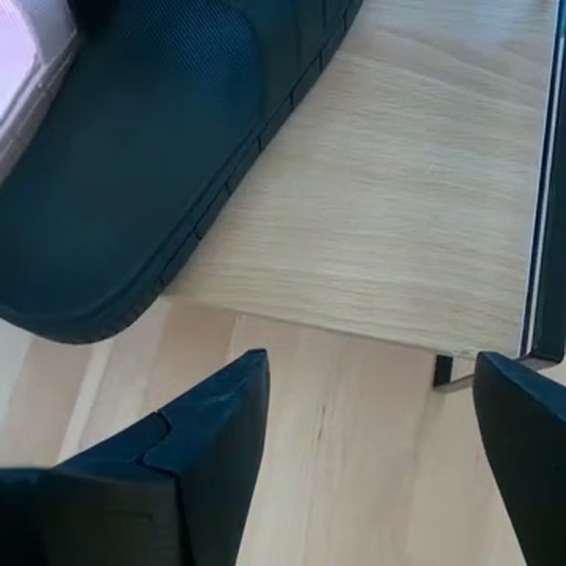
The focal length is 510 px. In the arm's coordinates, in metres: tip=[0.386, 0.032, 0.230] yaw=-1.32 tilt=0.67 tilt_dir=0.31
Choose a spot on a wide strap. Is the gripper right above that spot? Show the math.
Wide strap: pixel (301, 44)
Going straight down, the gripper lands at: (363, 431)
Error right in the image ≈ -0.024 m
Error up in the image ≈ 0.143 m
Image right, in the arm's axes = (cos(yaw), sin(yaw)) = (cos(-1.32), sin(-1.32)) = (0.248, -0.969)
Image up, in the arm's axes = (-sin(yaw), cos(yaw)) = (0.969, 0.248)
Move = error right · image right + error up · image up = -0.024 · (0.248, -0.969) + 0.143 · (0.969, 0.248) = (0.133, 0.059) m
Target = tip + move = (0.386, 0.032) + (0.133, 0.059) = (0.519, 0.091) m
Length of the move = √(0.133² + 0.059²) = 0.145 m
Lined up (within 0.02 m)? 0.145 ≥ 0.02, so no
